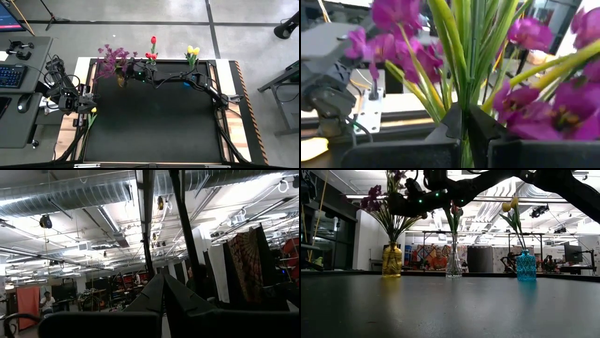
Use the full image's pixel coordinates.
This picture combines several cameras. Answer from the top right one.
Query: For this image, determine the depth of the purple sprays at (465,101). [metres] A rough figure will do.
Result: The camera is 0.10 m from the purple sprays at (465,101).
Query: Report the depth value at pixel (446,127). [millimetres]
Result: That's 70 mm.
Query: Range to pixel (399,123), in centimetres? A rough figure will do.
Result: 37 cm or so.
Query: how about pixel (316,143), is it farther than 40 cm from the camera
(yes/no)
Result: no
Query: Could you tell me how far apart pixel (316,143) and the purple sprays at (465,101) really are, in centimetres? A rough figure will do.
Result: About 33 cm apart.
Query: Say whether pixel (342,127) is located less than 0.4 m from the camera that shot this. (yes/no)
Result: yes
